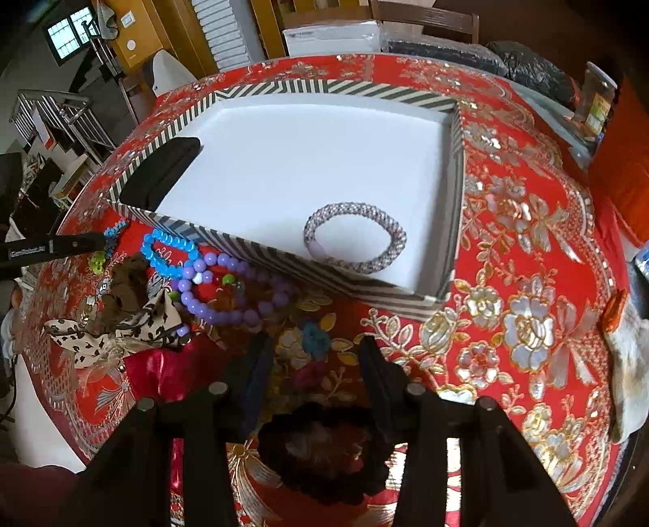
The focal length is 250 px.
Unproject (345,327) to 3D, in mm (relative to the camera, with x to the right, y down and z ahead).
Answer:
(18, 28, 137)

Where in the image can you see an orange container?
(624, 161)

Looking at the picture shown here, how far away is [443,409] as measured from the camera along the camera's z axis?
6.2 cm

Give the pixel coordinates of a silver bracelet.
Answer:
(355, 243)

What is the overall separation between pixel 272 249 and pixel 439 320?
10.1cm

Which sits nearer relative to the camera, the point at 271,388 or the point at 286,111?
the point at 271,388

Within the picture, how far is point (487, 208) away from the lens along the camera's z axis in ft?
0.51

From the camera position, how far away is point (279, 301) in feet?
0.44

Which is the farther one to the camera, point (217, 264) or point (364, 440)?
point (217, 264)

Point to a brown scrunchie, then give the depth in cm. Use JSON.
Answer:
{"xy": [125, 280], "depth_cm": 15.2}

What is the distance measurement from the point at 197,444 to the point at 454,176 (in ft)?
0.66

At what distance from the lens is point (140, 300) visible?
0.15 m

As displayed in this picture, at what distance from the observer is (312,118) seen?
0.778 feet

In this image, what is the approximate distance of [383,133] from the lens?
8.19 inches

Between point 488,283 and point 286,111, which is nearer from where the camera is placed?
point 488,283

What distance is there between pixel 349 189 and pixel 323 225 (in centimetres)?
4.0

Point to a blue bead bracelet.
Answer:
(170,253)

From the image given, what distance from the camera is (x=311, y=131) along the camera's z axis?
224mm

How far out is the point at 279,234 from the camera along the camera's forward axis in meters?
0.17

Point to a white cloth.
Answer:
(629, 368)

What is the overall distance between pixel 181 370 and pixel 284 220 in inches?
4.75

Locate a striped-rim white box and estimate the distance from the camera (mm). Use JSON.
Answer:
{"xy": [283, 87], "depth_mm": 245}

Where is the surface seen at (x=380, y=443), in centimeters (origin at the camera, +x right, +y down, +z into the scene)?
(3.3, 8.2, 10.0)
